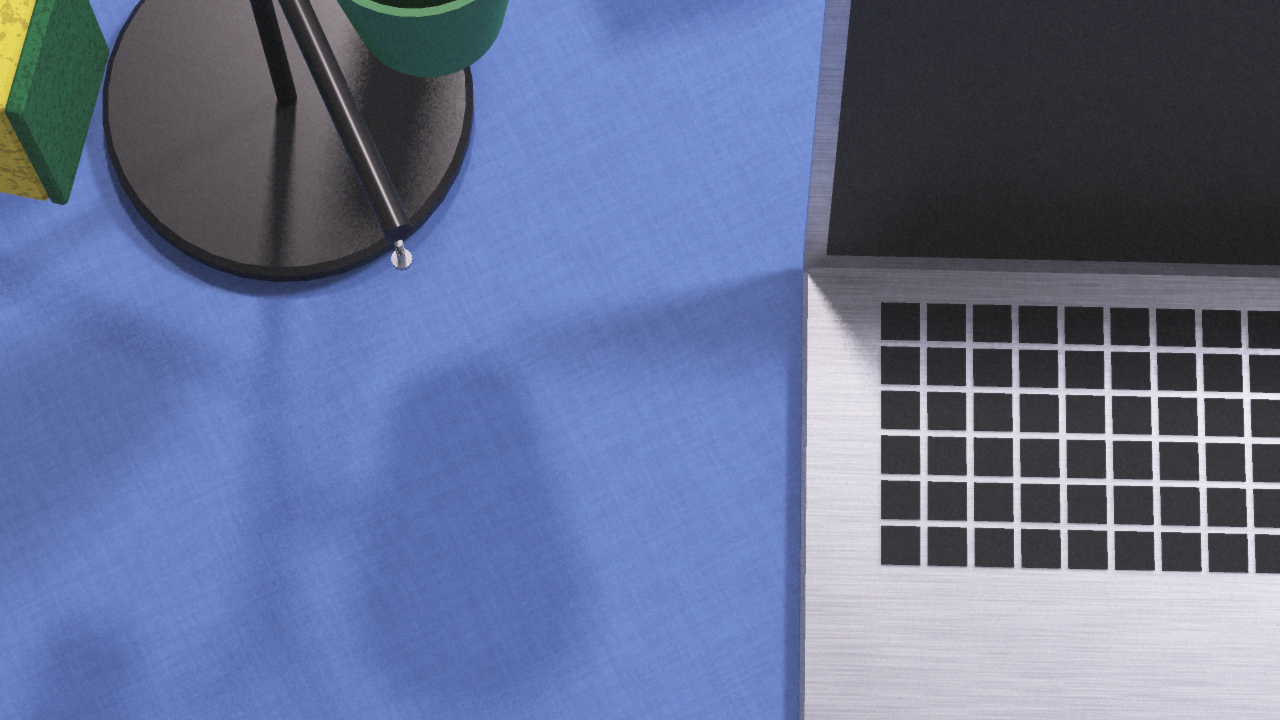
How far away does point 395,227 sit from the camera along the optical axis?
3.480 ft

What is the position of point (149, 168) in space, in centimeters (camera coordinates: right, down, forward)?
(-20.5, -8.0, 138.1)

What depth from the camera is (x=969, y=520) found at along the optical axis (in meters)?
1.34

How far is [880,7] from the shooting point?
124.0cm

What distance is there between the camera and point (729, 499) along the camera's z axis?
135.7 cm

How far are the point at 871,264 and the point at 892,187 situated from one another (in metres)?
0.05

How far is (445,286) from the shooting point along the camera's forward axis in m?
1.38

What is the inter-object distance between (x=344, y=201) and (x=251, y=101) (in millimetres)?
60

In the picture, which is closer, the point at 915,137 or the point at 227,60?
the point at 915,137

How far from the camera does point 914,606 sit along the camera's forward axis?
1.33 meters

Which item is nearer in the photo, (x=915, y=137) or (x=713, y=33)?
(x=915, y=137)

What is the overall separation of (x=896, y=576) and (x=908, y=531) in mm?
19

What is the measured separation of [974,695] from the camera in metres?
1.32

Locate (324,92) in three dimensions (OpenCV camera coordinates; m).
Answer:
(-0.104, -0.088, 1.085)

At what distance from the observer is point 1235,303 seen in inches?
53.93

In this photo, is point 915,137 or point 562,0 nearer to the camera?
point 915,137

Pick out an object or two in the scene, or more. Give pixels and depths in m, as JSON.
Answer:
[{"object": "bolt", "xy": [401, 257], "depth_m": 1.105}]

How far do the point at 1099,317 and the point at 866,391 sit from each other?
10.2 cm
